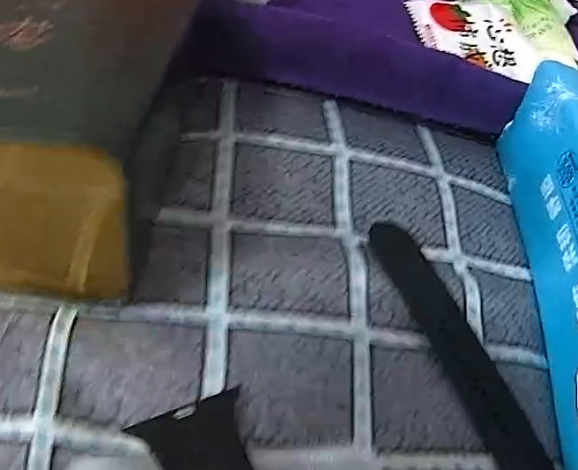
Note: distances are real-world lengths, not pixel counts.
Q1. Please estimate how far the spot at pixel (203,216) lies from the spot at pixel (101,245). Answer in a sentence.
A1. The segment joining the spot at pixel (203,216) and the spot at pixel (101,245) has a length of 53mm.

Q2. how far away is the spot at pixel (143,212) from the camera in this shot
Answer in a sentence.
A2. The camera sees the spot at pixel (143,212) at a depth of 134mm.

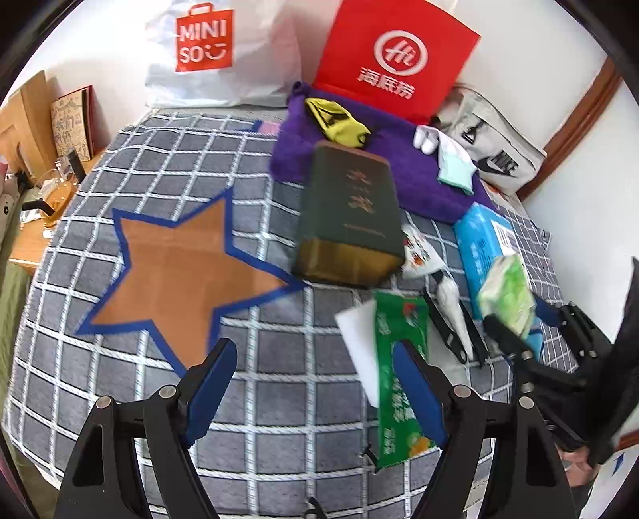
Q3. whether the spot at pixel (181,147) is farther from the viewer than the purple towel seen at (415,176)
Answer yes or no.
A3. No

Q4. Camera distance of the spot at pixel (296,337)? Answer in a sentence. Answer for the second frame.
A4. The spot at pixel (296,337) lies at roughly 183mm from the camera.

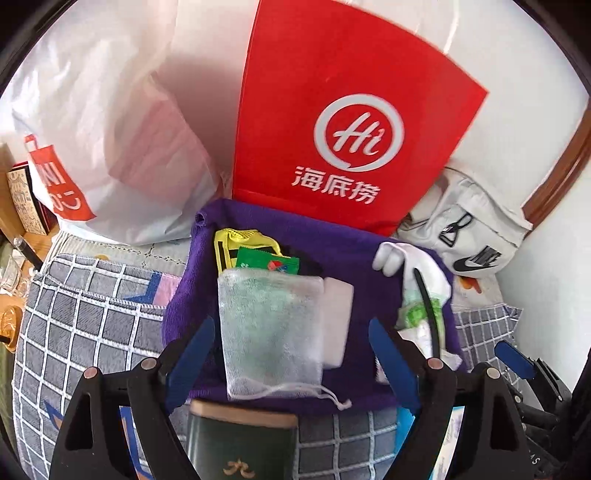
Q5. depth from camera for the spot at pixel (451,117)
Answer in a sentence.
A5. Looking through the camera, the spot at pixel (451,117) is about 149mm away.

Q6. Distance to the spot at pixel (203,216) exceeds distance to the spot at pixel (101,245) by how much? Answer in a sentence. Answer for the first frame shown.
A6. The range offset of the spot at pixel (203,216) beyond the spot at pixel (101,245) is 49mm.

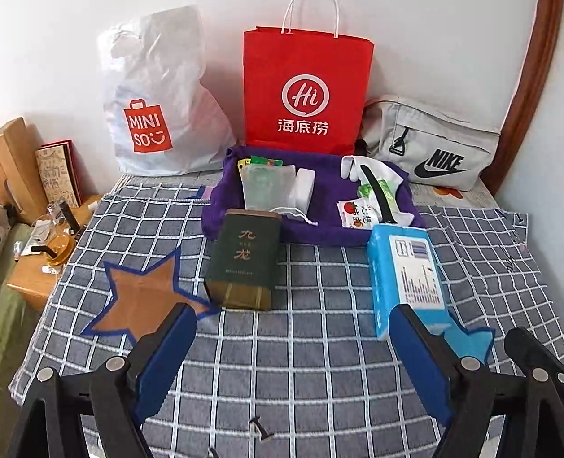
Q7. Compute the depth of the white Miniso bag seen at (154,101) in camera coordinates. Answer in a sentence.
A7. From where the picture was taken, the white Miniso bag seen at (154,101) is about 377mm away.

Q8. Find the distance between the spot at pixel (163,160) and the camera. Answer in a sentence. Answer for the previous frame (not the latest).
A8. From where the picture was taken, the spot at pixel (163,160) is about 162mm away.

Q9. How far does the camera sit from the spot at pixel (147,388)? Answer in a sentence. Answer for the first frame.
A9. The distance from the camera to the spot at pixel (147,388) is 133mm.

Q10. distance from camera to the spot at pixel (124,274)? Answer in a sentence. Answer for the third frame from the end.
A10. The camera sees the spot at pixel (124,274) at a depth of 160mm.

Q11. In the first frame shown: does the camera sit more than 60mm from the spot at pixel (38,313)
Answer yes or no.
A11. Yes

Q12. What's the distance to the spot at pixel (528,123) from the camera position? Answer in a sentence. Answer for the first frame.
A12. The camera is separated from the spot at pixel (528,123) by 210mm.

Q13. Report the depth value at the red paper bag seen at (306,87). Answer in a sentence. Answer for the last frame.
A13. Along the camera's viewing axis, the red paper bag seen at (306,87) is 451mm out.

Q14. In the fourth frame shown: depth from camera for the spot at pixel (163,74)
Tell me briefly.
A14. The depth at the spot at pixel (163,74) is 354mm.

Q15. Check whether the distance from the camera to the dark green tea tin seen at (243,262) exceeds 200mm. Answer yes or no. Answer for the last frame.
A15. Yes

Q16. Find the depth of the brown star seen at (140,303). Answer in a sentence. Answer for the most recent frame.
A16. The range from the camera to the brown star seen at (140,303) is 331mm.

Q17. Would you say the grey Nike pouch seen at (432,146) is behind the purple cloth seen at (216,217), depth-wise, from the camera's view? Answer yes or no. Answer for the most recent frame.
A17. Yes

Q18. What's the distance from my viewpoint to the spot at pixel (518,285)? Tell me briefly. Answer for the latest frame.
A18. The spot at pixel (518,285) is at a depth of 372mm.

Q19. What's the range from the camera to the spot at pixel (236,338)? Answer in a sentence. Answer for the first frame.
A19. The spot at pixel (236,338) has a depth from the camera of 149mm.

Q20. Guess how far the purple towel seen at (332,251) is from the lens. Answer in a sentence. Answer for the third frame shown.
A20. The range from the camera to the purple towel seen at (332,251) is 289mm.

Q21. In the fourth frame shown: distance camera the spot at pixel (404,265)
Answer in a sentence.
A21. The picture puts the spot at pixel (404,265) at a depth of 332mm.

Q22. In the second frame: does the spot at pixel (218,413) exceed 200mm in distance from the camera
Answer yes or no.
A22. No

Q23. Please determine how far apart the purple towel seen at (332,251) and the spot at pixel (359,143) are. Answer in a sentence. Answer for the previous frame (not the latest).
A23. The estimated distance from the spot at pixel (359,143) to the purple towel seen at (332,251) is 142mm.

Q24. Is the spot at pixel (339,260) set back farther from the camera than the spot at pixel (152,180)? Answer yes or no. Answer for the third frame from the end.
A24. No

